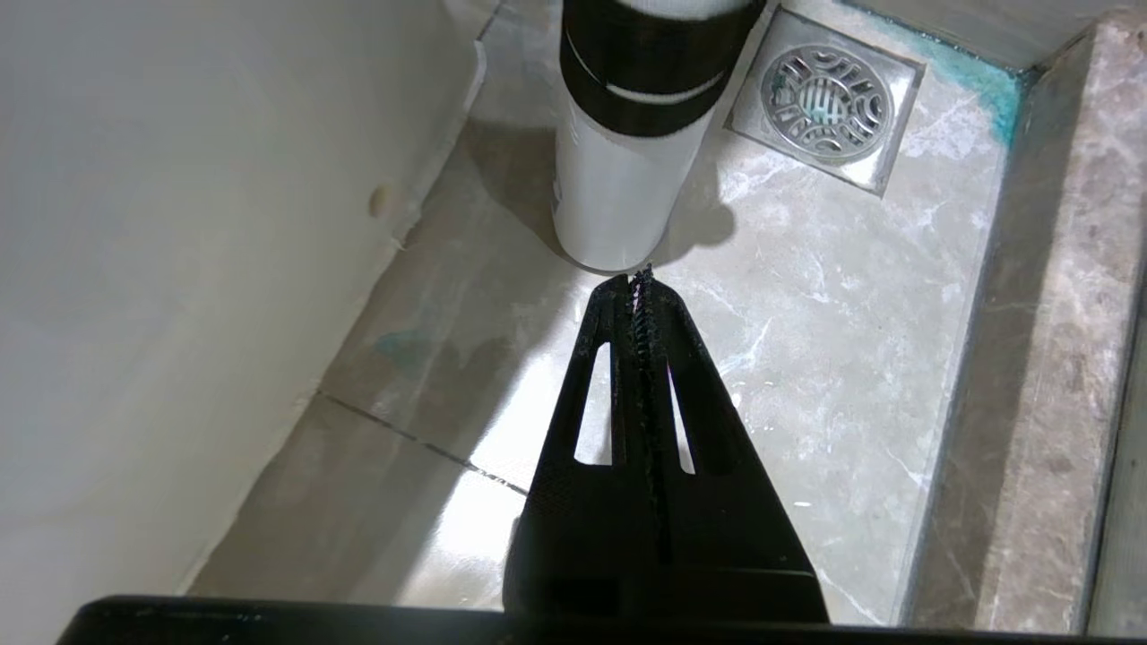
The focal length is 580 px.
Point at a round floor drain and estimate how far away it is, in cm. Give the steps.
Location: (822, 90)
Endpoints: (767, 72), (883, 130)
Apparent size = √((883 - 767)² + (130 - 72)²) = 130 px
Physical size ≈ 8.5 cm
Depth = focal length × physical size / apparent size = 580 × 8.5 / 130 = 37.9 cm
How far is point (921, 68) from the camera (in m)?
0.383
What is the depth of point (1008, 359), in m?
0.297
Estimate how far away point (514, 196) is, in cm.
34.3
